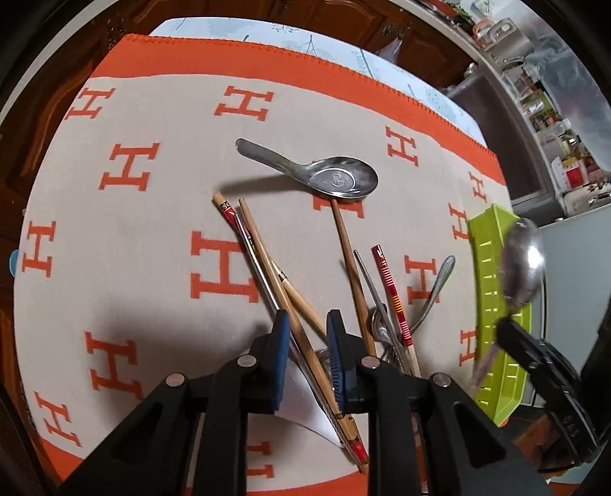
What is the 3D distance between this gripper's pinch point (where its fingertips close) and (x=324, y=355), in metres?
0.042

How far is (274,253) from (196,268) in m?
0.055

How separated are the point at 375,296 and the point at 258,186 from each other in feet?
0.404

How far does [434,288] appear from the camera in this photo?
20.9cm

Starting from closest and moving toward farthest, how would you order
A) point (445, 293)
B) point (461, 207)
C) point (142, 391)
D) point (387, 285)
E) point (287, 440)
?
point (142, 391), point (287, 440), point (387, 285), point (445, 293), point (461, 207)

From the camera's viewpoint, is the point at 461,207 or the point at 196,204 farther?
the point at 461,207

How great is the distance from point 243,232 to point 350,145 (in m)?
0.136

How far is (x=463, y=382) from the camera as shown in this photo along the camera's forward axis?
0.691 feet

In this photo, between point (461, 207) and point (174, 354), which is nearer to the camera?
point (174, 354)

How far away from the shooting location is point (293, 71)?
20.6 cm

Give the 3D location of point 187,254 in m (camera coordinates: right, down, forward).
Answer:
(-0.078, -0.003, 0.144)

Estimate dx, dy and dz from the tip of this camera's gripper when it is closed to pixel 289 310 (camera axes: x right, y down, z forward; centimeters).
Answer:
(-0.9, -0.2, 1.8)

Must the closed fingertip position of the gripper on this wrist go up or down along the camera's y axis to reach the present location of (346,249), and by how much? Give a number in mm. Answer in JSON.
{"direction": "up", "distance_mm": 42}

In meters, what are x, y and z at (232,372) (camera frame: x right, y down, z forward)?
(-0.024, 0.038, 0.070)

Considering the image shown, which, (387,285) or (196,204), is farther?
(387,285)

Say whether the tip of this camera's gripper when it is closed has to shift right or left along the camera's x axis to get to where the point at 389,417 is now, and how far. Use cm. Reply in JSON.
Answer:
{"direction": "right", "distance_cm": 2.5}

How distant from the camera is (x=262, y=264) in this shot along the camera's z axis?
15.2 centimetres

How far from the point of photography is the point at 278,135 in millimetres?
182

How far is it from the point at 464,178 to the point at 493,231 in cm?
10.4

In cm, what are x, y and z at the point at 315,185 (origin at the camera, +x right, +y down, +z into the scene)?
(0.9, -5.7, 17.8)

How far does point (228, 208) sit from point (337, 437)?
0.195 m

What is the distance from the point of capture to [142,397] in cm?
11.3

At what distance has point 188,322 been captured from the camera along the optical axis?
137mm

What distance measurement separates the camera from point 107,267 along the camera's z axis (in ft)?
0.399

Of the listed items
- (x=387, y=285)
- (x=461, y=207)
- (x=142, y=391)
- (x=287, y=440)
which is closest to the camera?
(x=142, y=391)

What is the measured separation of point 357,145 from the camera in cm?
20.9

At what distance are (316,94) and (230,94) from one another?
0.091 meters
